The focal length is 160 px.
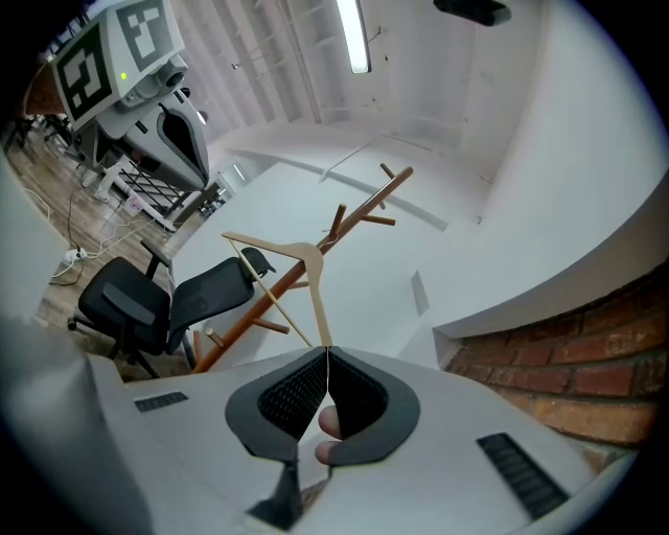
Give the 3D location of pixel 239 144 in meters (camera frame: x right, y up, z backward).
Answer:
(-2.100, 2.702, -2.656)

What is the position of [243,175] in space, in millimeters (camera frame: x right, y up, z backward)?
(-2092, 2092, -2999)

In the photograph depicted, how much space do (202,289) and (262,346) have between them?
509mm

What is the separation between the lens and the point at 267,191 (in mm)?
1539

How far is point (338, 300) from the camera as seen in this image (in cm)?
90.5

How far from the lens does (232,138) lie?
3131 mm

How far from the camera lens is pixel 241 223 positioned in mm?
1402

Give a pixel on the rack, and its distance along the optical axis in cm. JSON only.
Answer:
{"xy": [355, 219], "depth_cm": 41.4}

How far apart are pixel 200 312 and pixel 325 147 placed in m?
2.011

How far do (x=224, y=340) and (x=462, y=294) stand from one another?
861 millimetres

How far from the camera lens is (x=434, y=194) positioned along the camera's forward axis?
1.031 m

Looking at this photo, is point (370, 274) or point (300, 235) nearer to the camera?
point (370, 274)

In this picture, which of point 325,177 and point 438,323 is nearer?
point 438,323

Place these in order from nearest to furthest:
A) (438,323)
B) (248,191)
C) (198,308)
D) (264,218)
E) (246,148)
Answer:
(438,323), (198,308), (264,218), (248,191), (246,148)

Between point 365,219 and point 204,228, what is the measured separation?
2.036m

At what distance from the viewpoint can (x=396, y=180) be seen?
1.518 ft

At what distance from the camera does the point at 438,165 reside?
115.0cm

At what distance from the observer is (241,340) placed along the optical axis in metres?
0.918

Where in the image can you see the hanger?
[304,257]
